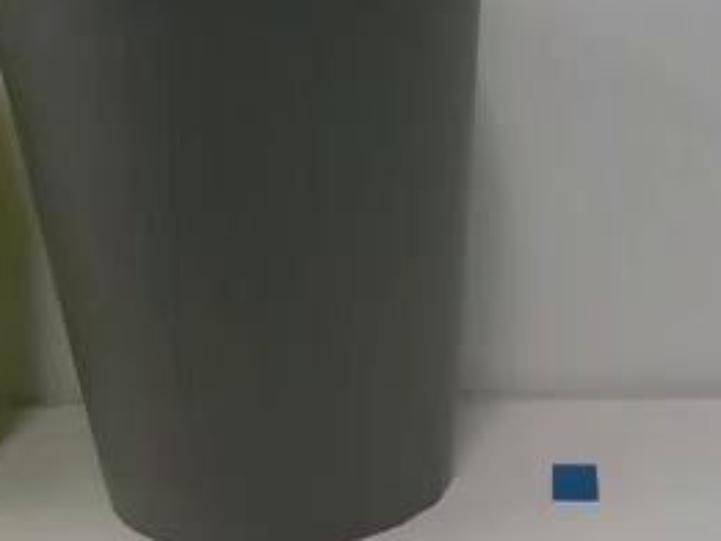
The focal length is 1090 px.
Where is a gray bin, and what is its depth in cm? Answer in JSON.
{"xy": [252, 213], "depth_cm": 37.4}
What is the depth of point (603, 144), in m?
0.515
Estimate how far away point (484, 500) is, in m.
0.459
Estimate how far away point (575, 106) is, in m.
0.511
